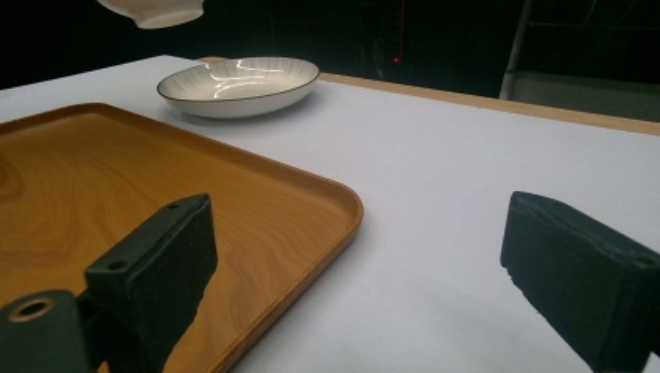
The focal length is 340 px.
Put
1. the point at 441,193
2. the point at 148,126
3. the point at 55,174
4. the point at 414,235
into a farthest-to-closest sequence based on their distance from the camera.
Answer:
the point at 148,126 → the point at 55,174 → the point at 441,193 → the point at 414,235

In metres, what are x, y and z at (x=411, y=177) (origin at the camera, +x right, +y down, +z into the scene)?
(0.060, -0.006, 0.248)

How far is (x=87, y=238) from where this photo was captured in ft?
0.650

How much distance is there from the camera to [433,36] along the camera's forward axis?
1456 millimetres

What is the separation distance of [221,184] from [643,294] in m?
0.229

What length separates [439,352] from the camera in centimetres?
13.7

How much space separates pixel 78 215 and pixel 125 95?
0.278 m

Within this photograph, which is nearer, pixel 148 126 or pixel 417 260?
pixel 417 260

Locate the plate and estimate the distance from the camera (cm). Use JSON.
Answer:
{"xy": [237, 86], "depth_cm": 43.2}

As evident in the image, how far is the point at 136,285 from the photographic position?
5.9 centimetres

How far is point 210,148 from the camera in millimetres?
282

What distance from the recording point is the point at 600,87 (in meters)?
1.360

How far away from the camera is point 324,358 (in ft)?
0.446

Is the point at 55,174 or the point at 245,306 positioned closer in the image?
the point at 245,306

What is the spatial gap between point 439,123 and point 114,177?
0.942ft

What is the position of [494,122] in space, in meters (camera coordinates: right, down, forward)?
(0.161, -0.063, 0.330)

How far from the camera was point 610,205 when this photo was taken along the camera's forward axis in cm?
21.4

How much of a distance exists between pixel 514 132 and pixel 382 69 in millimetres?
1325
